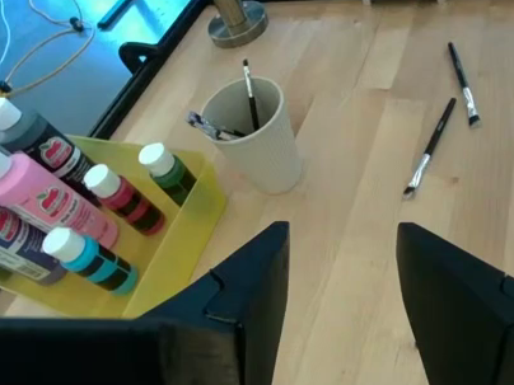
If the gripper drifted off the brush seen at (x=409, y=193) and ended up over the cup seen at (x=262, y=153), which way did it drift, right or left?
left
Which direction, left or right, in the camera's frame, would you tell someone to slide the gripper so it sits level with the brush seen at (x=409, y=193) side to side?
right
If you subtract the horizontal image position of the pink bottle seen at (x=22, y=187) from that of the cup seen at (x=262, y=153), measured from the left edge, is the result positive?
yes
